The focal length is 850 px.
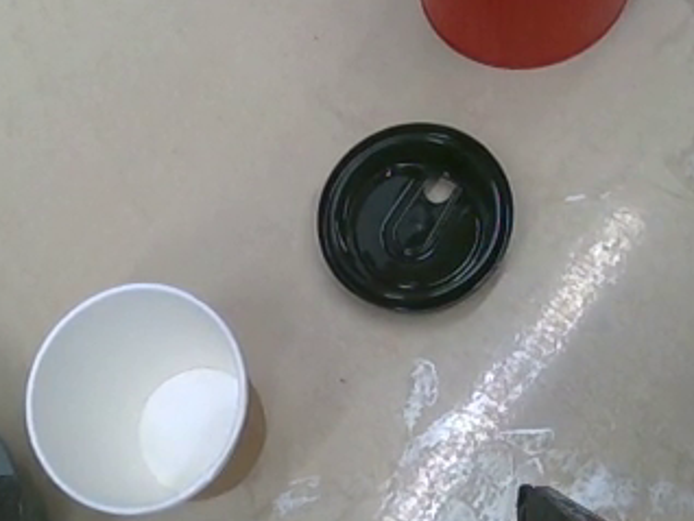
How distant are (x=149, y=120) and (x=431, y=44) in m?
0.153

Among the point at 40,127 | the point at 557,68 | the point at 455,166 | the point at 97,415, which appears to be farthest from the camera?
the point at 40,127

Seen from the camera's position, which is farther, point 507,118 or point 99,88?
point 99,88

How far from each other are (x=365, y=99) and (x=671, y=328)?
0.612ft

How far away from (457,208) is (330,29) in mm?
127

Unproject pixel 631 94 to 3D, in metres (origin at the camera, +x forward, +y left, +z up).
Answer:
(0.428, -0.137, 0.079)

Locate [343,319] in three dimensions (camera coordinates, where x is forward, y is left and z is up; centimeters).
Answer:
(40.8, 0.2, -2.9)

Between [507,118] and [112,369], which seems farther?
[507,118]

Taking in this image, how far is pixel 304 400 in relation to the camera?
397 mm

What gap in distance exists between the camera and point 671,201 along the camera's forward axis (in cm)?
40.6

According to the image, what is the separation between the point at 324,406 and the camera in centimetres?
39.4

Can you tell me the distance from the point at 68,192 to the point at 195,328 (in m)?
0.150

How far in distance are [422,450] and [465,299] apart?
0.074 m

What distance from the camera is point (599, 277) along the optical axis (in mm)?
399

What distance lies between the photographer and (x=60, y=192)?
0.453 metres

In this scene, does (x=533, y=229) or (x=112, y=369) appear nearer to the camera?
(x=112, y=369)

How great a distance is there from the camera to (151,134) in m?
0.458

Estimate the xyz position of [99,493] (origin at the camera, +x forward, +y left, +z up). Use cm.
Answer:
(31.1, 9.4, -8.8)

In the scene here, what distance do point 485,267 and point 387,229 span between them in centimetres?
5.3

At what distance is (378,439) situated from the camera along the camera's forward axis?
15.19 inches

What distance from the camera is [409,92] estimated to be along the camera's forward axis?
445 mm

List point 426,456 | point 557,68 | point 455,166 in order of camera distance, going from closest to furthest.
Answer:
point 426,456 → point 455,166 → point 557,68

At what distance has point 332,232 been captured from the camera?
0.401m
